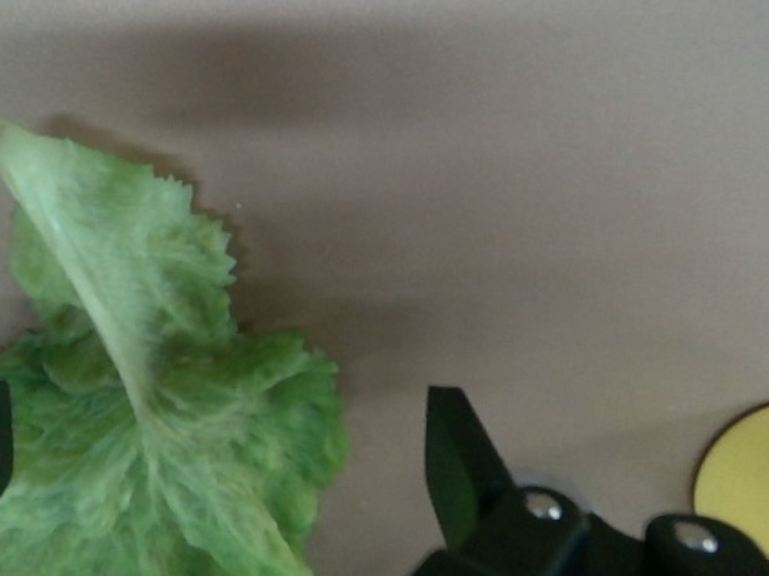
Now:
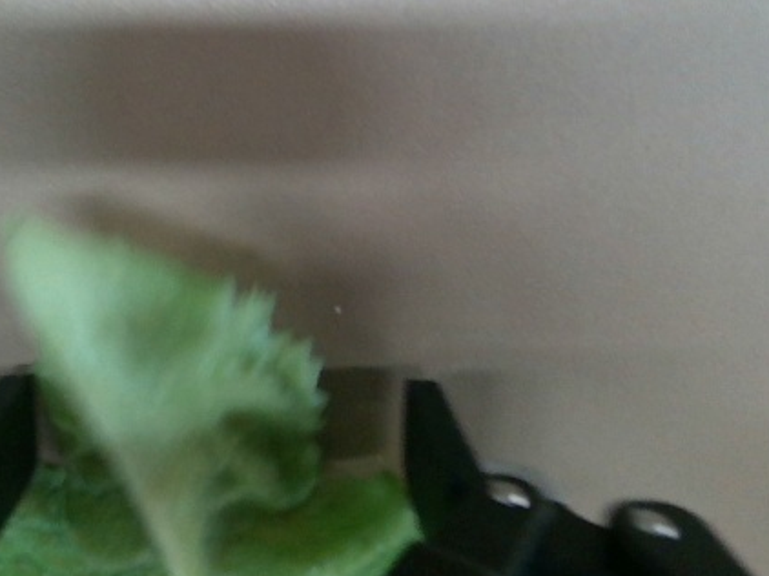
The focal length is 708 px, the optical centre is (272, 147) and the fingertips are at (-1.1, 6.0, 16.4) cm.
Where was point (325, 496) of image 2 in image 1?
[243, 345]
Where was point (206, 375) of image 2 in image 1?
[142, 237]
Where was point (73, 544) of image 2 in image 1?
[53, 382]
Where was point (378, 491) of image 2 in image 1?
[283, 340]
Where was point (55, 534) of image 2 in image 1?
[41, 383]
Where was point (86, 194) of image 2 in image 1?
[55, 116]
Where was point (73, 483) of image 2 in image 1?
[50, 340]
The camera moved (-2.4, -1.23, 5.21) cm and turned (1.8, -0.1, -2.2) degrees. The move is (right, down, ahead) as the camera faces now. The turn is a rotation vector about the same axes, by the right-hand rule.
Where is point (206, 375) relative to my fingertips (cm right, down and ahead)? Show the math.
In image 1: (142, 237)
Lens distortion: small
Corrected for the turn = (142, 237) rotated by (-1.8, 0.1, 2.2) degrees = (139, 255)
Disparity in y = 255 − 375 = -120 px
Pixels from centre = 255 − 147 = 108 px
Depth = (focal length × move down − pixels from centre × move ahead) / disparity = (708 × (-1.23) − 108 × 5.21) / (-120) = (-870.84 − 562.68) / (-120) = -1433.52 / (-120) = 11.9 cm
Right of the camera = (x − centre x) × depth / focal length = (206 − 272) × 11.9 / 708 = -1.1 cm
Down from the camera = (y − centre y) × depth / focal length = (375 − 147) × 11.9 / 708 = 3.8 cm
From the fingertips = (right, down, depth) − fingertips = (-1.1, 3.8, 11.9) − (-1.1, 6.0, 16.4) = (0.0, -2.2, -4.5) cm
Would closing now pinch that exact spot? no
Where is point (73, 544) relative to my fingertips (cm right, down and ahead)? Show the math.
In image 1: (53, 382)
Lens distortion: small
Corrected for the turn = (53, 382) rotated by (-1.8, 0.1, 2.2) degrees = (43, 398)
Disparity in y = 398 − 544 = -146 px
Pixels from centre = 398 − 147 = 251 px
Depth = (focal length × move down − pixels from centre × move ahead) / disparity = (708 × (-1.23) − 251 × 5.21) / (-146) = (-870.84 − 1307.71) / (-146) = -2178.55 / (-146) = 14.9 cm
Right of the camera = (x − centre x) × depth / focal length = (73 − 272) × 14.9 / 708 = -4.2 cm
Down from the camera = (y − centre y) × depth / focal length = (544 − 147) × 14.9 / 708 = 8.4 cm
From the fingertips = (right, down, depth) − fingertips = (-4.2, 8.4, 14.9) − (-1.1, 6.0, 16.4) = (-3.1, 2.4, -1.5) cm
Would closing now pinch that exact spot? no
